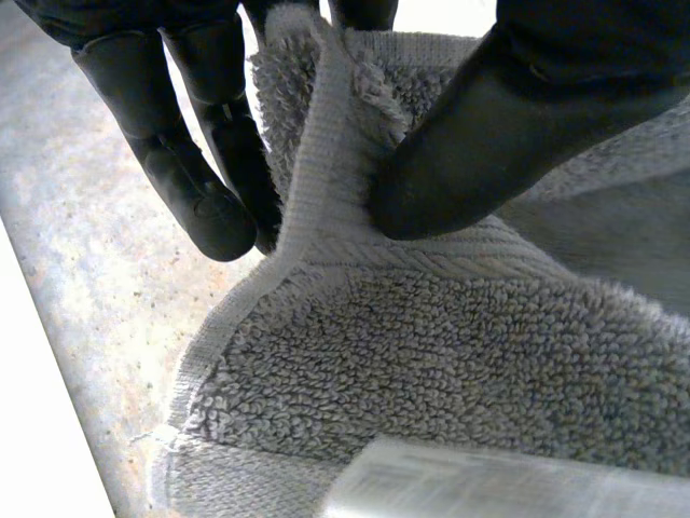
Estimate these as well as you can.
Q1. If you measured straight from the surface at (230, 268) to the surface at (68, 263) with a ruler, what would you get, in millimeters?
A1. Around 289mm.

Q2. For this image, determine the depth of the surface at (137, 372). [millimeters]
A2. About 615mm from the camera.

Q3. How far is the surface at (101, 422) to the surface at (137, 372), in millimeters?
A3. Estimated: 86mm.

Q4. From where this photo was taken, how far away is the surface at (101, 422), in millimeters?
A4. 607mm or so.

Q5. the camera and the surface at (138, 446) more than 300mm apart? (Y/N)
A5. Y

